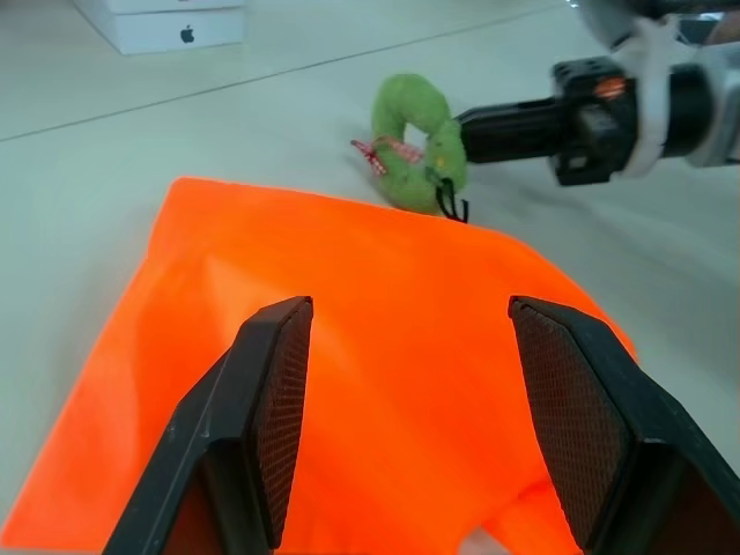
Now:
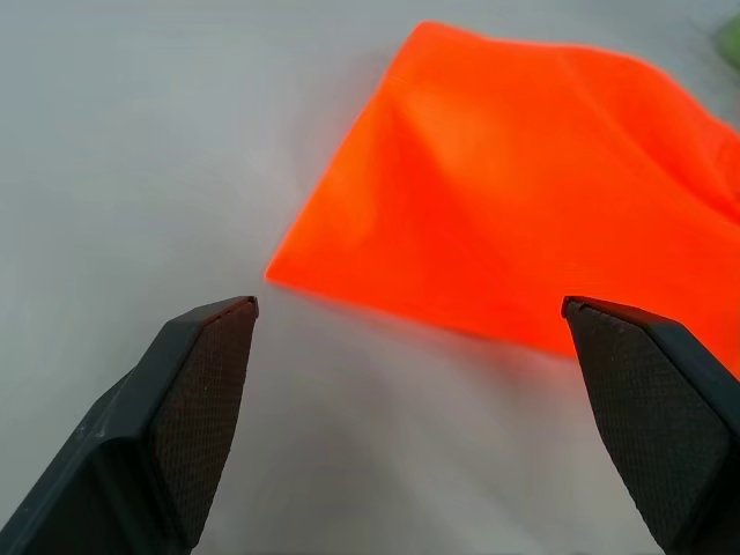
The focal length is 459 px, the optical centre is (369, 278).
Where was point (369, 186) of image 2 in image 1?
[139, 374]
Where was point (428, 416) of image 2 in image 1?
out of view
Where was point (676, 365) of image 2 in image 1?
on the gripper
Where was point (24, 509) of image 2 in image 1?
on the gripper
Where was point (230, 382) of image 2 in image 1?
on the gripper
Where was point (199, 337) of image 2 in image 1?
on the gripper
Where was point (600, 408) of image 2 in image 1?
on the gripper
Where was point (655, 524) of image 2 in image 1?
on the gripper
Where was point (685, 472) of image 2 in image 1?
on the gripper
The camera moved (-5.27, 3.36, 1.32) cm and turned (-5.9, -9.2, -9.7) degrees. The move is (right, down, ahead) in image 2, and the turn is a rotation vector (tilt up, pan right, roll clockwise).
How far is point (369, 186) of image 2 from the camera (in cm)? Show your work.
Match in image 1: (139, 374)
Lens distortion: small
Without the rotation = (139, 374) rotated by (5.9, 9.2, 9.7) degrees = (219, 290)
Disparity in x = 219 - 369 = -150 px
Pixels from centre = 219 - 369 = -150 px
Depth = (focal length · move right - pixels from centre · move ahead) / disparity = (459 · (-5.27) - (-150) · 1.32) / (-150) = (-2418.93 - (-198)) / (-150) = -2220.93 / (-150) = 14.8 cm
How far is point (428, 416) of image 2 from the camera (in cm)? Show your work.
Match in image 1: out of view, so can't triangulate
Depth by eye ≈ 11.6 cm
